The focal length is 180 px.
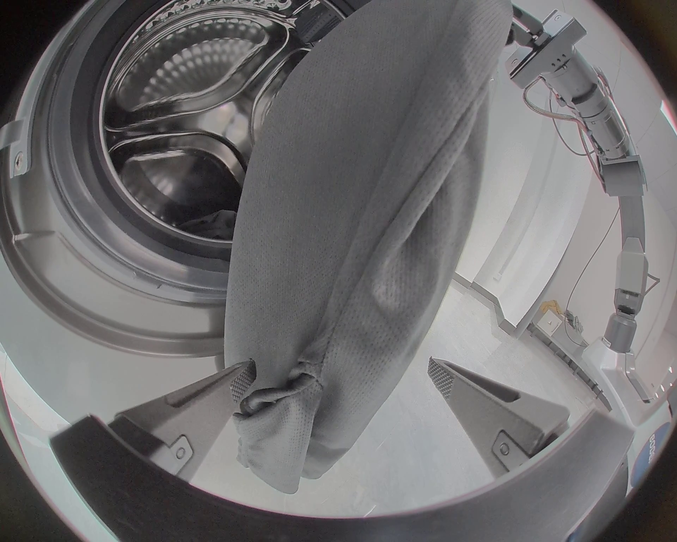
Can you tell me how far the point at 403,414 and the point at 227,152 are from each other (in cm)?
64.3

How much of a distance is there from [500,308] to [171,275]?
229.4 cm

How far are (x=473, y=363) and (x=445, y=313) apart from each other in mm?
422

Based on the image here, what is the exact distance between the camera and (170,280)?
4.00 inches

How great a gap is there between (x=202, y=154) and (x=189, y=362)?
347 millimetres

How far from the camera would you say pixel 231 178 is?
0.322m

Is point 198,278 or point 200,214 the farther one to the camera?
point 200,214

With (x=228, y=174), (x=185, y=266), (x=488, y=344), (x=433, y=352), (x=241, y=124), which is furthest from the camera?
(x=488, y=344)

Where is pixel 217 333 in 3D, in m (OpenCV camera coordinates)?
(-0.126, 0.065, 0.165)

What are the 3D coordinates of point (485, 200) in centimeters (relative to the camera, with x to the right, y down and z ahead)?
(165.8, -78.4, 163.4)

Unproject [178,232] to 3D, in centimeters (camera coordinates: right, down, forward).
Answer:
(-15.8, -3.8, 14.5)

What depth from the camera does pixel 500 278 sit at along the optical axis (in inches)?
69.95

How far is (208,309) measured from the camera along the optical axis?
0.146 meters

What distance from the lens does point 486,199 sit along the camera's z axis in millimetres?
1622

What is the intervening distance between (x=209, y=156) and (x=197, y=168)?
0.111ft

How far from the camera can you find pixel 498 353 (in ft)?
2.651

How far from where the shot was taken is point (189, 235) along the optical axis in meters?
0.156

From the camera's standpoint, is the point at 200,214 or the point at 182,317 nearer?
the point at 182,317

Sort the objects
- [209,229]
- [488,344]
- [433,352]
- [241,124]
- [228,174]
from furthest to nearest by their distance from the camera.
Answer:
[488,344] > [433,352] > [228,174] > [241,124] > [209,229]

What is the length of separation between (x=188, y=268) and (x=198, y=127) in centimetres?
29.7

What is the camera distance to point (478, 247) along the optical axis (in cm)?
178.0

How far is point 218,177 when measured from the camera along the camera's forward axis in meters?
0.306

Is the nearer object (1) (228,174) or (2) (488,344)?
(1) (228,174)
